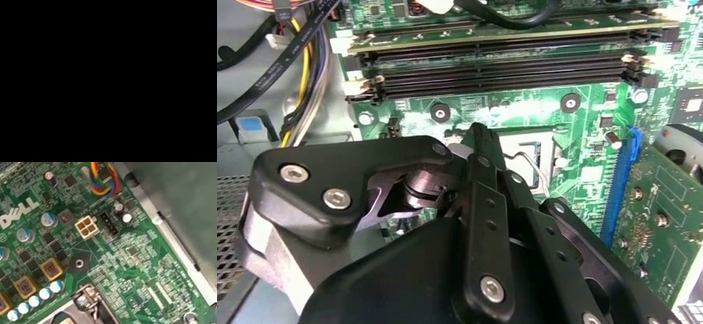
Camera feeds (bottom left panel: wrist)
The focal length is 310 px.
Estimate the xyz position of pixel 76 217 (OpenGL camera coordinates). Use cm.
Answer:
(-1.9, 1.5, -18.7)

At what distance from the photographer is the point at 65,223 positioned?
0.187 metres

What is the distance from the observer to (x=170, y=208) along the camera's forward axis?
0.172m

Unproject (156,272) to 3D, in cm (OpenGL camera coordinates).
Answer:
(2.8, -1.8, -18.5)

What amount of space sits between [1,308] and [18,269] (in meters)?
0.025

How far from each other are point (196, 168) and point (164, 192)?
5.0 cm

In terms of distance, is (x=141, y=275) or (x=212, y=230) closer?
(x=212, y=230)

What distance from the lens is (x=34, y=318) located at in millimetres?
180

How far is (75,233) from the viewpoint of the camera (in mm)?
186

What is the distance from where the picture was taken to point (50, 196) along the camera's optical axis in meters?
0.188

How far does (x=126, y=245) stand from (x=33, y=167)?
74mm

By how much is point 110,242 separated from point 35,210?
0.049 metres

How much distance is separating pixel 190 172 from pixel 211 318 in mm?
98

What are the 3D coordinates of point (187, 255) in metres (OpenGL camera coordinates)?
(0.048, -0.008, -0.190)

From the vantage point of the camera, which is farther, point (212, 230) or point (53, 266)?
point (53, 266)

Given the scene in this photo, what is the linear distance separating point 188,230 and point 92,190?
0.061 metres

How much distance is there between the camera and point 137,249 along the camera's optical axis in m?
0.186

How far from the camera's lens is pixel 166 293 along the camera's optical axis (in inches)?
7.23

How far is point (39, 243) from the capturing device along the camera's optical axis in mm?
186

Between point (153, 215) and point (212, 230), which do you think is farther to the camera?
point (153, 215)

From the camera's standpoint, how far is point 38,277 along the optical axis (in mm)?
184
